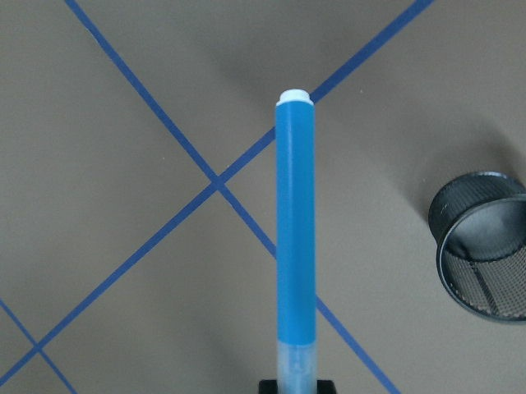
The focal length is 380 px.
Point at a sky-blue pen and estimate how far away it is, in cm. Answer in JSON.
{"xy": [294, 107], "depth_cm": 13.6}
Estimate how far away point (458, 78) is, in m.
0.312
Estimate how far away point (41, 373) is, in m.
0.571
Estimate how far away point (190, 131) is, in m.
0.398
